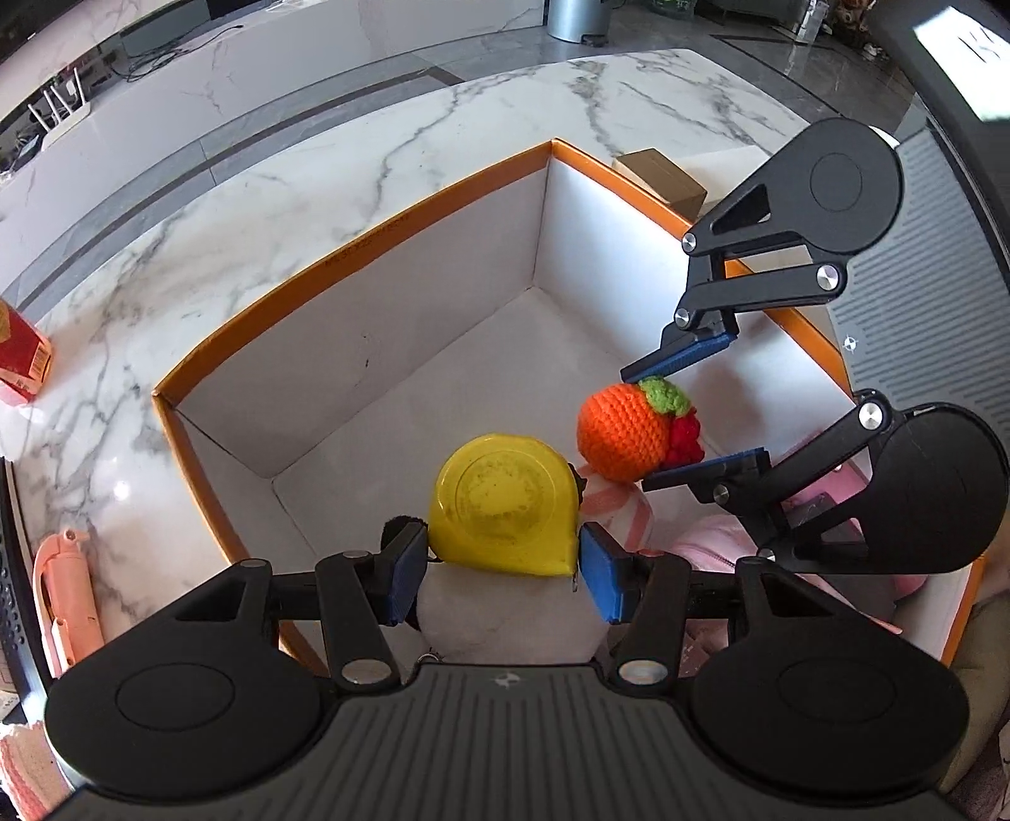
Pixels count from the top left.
- Do you know how wide the tape at pixel <505, 506> is?
[1] 8.5cm
[2] 4.8cm
[3] 26.5cm
[4] 15.0cm
- 2
- Guess how far the orange-rimmed box at pixel <354, 250> is from the lens.
[1] 17.0cm
[2] 4.0cm
[3] 8.2cm
- 1
- Depth comparison between the crochet orange at pixel <622, 433> and the marble counter at pixel <253, 209>: which is farther?
[1] the crochet orange
[2] the marble counter
- 2
- Estimate the distance between the camera and the tape at pixel <505, 506>.
[1] 15.2cm
[2] 70.0cm
[3] 32.6cm
- 1
